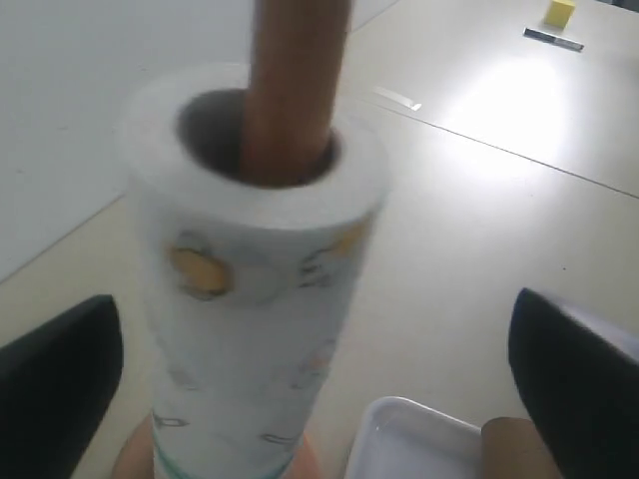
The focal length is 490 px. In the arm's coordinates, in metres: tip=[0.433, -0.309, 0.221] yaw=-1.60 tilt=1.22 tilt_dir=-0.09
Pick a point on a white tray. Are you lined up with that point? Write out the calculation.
White tray: pixel (404, 441)
Spot straight below the gripper: below the image
Gap right in the image ≈ 0.104 m
Gap up in the image ≈ 0.096 m
Image right, in the arm's axes = (cos(yaw), sin(yaw)) = (cos(-1.60), sin(-1.60)) = (-0.029, -1.000)
Image up, in the arm's axes = (-sin(yaw), cos(yaw)) = (1.000, -0.029)
Move = gap right * image right + gap up * image up = 0.104 * (-0.029, -1.000) + 0.096 * (1.000, -0.029) = (0.093, -0.107) m
Target = tip + move = (0.433, -0.309) + (0.093, -0.107) = (0.526, -0.416) m
Length of the move = sqrt(0.093^2 + (-0.107)^2) = 0.142 m
Lined up (within 0.02 m)? 0.142 >= 0.02, so no
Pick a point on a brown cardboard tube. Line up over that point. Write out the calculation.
Brown cardboard tube: pixel (515, 453)
Spot straight below the gripper: below the image
Gap right in the image ≈ 0.155 m
Gap up in the image ≈ 0.069 m
Image right, in the arm's axes = (cos(yaw), sin(yaw)) = (cos(-1.60), sin(-1.60)) = (-0.029, -1.000)
Image up, in the arm's axes = (-sin(yaw), cos(yaw)) = (1.000, -0.029)
Move = gap right * image right + gap up * image up = 0.155 * (-0.029, -1.000) + 0.069 * (1.000, -0.029) = (0.065, -0.157) m
Target = tip + move = (0.433, -0.309) + (0.065, -0.157) = (0.498, -0.466) m
Length of the move = sqrt(0.065^2 + (-0.157)^2) = 0.170 m
Lined up to begin with (within 0.02 m)? 0.170 >= 0.02, so no
